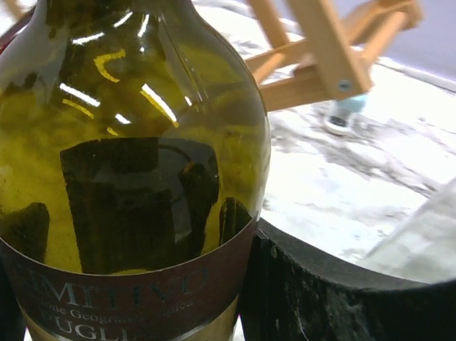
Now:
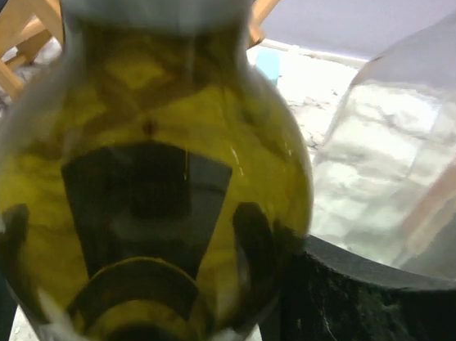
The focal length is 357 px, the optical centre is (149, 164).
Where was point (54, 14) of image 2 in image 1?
hidden
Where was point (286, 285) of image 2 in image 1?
on the gripper
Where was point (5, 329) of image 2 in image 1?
on the gripper
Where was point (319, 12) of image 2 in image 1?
[425, 28]
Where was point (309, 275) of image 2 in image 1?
on the gripper
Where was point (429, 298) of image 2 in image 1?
on the gripper
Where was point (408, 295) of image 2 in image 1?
on the gripper
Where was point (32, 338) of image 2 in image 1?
hidden
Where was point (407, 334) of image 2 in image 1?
on the gripper
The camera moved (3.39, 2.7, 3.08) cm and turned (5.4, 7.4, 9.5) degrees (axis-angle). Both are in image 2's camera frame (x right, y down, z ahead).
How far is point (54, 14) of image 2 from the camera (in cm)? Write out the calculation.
Match in image 1: hidden, so can't triangulate
Depth ≈ 25.3 cm
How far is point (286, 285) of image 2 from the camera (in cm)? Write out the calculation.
Match in image 1: it moves with the camera, so can't triangulate
Depth ≈ 9.8 cm
